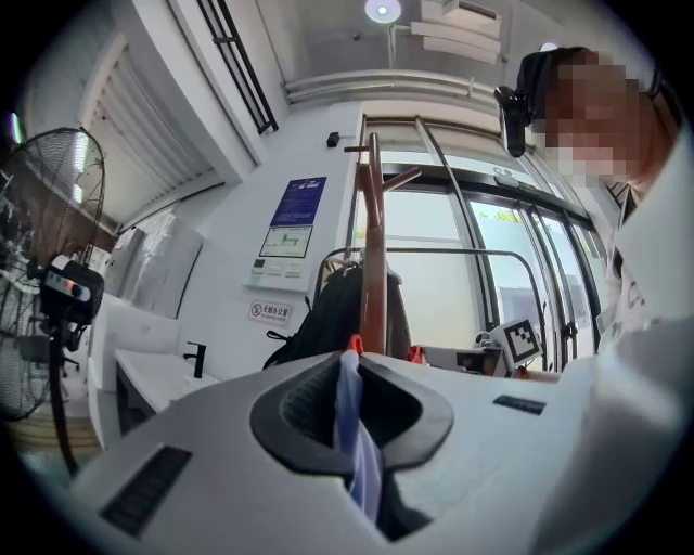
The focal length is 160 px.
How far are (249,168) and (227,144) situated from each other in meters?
0.360

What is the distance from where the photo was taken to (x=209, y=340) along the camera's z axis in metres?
0.769

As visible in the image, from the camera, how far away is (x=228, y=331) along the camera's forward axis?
0.777 metres

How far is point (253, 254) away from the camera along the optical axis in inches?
36.29

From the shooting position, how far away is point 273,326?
75.1 cm

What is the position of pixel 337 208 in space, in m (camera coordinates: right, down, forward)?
(-0.038, -0.381, 0.953)

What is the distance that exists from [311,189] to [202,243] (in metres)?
1.003

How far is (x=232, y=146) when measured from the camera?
1118mm

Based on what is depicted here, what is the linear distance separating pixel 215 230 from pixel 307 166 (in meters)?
0.934

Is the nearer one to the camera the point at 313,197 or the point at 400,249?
the point at 400,249

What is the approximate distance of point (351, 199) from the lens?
1291mm

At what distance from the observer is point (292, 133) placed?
1.657m

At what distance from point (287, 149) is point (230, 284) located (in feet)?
4.943

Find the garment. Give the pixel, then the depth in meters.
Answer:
(348, 417), 0.077 meters

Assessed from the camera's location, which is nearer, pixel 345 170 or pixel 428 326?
pixel 428 326

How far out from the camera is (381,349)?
0.180 metres

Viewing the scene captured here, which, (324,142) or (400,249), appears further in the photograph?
(324,142)

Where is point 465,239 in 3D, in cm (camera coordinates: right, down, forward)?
(94.6, -25.2, 108.8)
